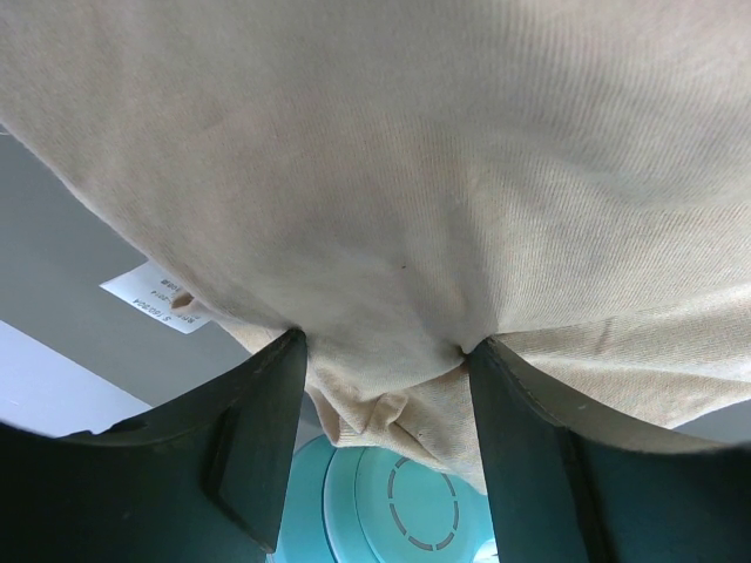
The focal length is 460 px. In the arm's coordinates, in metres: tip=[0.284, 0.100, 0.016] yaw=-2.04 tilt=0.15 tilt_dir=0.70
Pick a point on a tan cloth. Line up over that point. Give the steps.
Tan cloth: pixel (405, 181)
Where the gripper would land: (384, 341)
Error right in the image: about 0.006 m
Error up in the image: about 0.063 m
Image right, in the arm's axes = (cos(yaw), sin(yaw)) = (cos(-2.04), sin(-2.04)) = (-0.452, -0.892)
Image up, in the arm's axes = (-sin(yaw), cos(yaw)) = (0.892, -0.452)
Move = error right * image right + error up * image up = 0.006 * (-0.452, -0.892) + 0.063 * (0.892, -0.452) = (0.053, -0.034) m
New position = tip + move = (0.284, 0.100) + (0.053, -0.034) = (0.337, 0.066) m
Length of the move = sqrt(0.053^2 + (-0.034)^2) = 0.063 m
Already lined up (within 0.02 m)? 0.063 >= 0.02, so no
